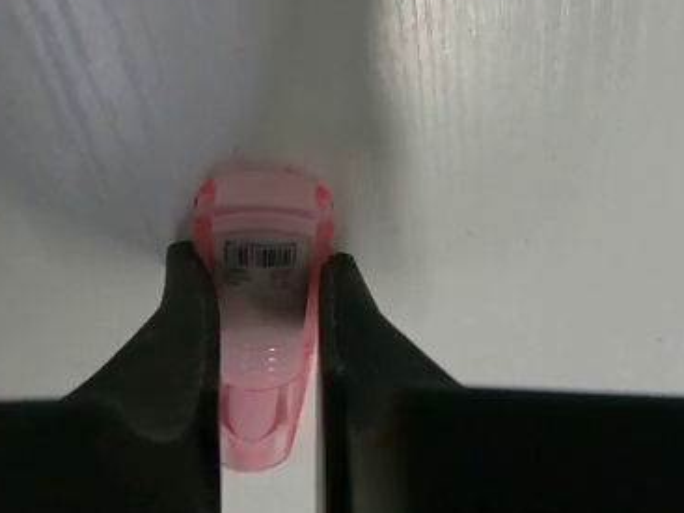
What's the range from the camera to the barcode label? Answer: 13.4 centimeters
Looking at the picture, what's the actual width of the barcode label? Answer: 1.7 centimeters
